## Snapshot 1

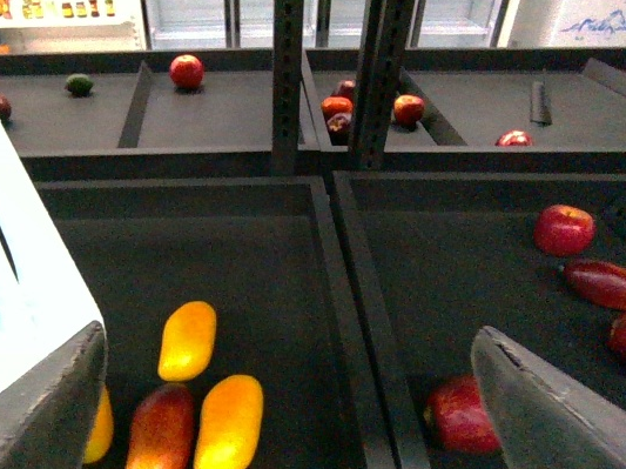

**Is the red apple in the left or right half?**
left

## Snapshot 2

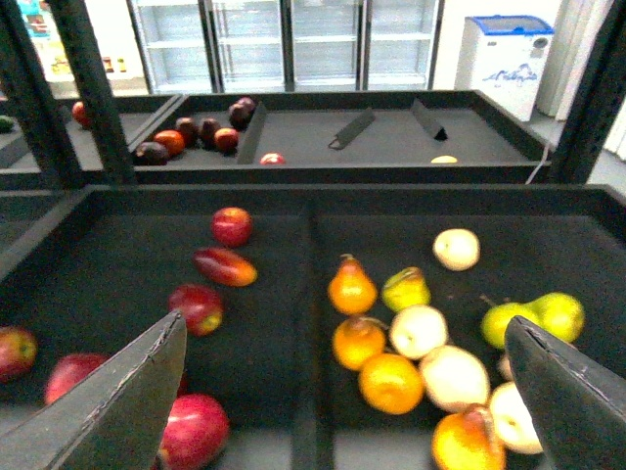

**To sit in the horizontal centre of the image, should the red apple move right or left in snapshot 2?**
right

